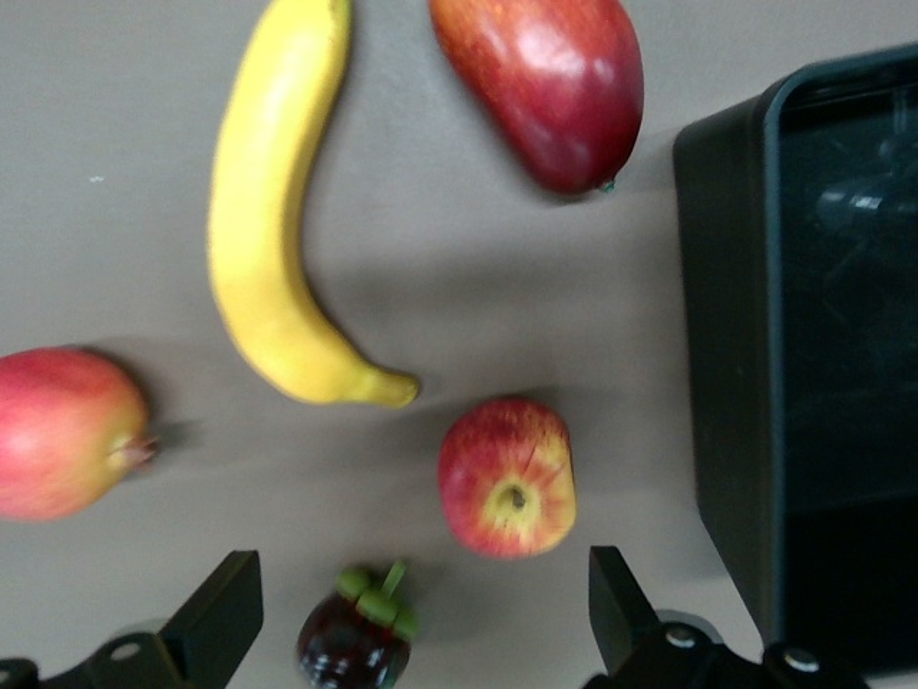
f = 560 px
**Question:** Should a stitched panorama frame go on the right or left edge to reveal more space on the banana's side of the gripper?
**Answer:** Left

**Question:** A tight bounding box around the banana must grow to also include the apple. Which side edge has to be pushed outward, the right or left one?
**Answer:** Right

